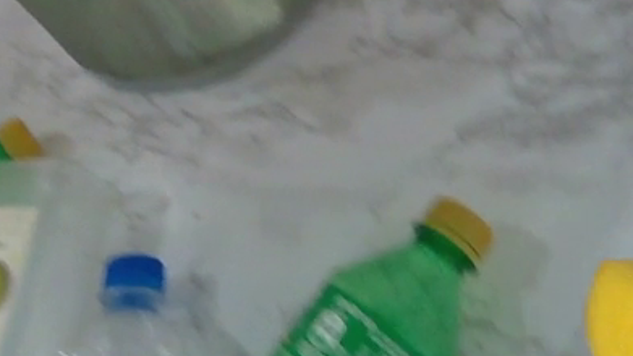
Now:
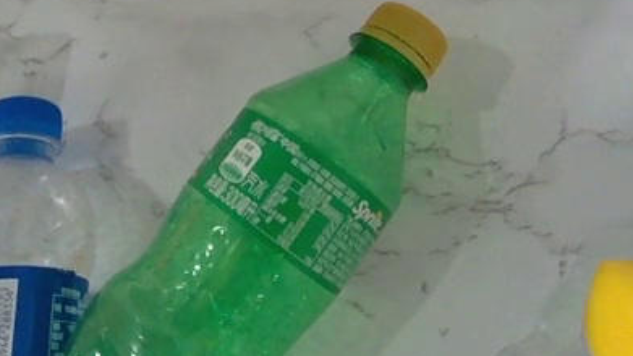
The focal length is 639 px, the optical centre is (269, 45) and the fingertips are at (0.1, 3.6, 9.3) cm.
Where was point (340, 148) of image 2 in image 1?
[405, 322]
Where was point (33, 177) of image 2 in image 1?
[142, 326]
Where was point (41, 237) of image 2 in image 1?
out of view
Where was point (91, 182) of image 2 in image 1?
[186, 331]
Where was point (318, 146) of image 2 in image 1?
[387, 319]
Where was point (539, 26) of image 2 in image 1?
[571, 218]
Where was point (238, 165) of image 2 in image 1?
[325, 335]
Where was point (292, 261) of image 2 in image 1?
out of view
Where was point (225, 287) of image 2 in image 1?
out of view
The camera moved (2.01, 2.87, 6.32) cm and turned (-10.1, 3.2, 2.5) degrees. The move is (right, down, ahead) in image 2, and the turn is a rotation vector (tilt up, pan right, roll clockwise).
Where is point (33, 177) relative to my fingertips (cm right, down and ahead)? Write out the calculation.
In image 1: (142, 326)
Lens distortion: small
With the camera's turn undone = (142, 326) rotated by (10.1, -3.2, -2.5) degrees = (123, 208)
Parallax in x = 123 - 33 = 90 px
Pixels from centre = 123 - 269 = -146 px
Depth = (focal length * move right - pixels from centre * move ahead) / parallax = (639 * 2.01 - (-146) * 6.32) / 90 = (1284.39 - (-922.72)) / 90 = 2207.11 / 90 = 24.5 cm
Right of the camera = (x - centre x) * depth / focal length = (33 - 269) * 24.5 / 639 = -9.0 cm
Down from the camera = (y - centre y) * depth / focal length = (177 - 45) * 24.5 / 639 = 5.1 cm
Offset = (right, down, depth) - fingertips = (-9.0, 5.1, 24.5) - (0.1, 3.6, 9.3) = (-9.1, 1.5, 15.2) cm
Between the fingers? no
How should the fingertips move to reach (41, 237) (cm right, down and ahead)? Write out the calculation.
In image 1: out of view, so can't triangulate
Depth by eye ≈ 21.9 cm
Right of the camera = (x - centre x) * depth / focal length = (41 - 269) * 21.9 / 639 = -7.8 cm
Down from the camera = (y - centre y) * depth / focal length = (237 - 45) * 21.9 / 639 = 6.6 cm
Offset = (right, down, depth) - fingertips = (-7.8, 6.6, 21.9) - (0.1, 3.6, 9.3) = (-7.9, 3.0, 12.6) cm
Between the fingers? no
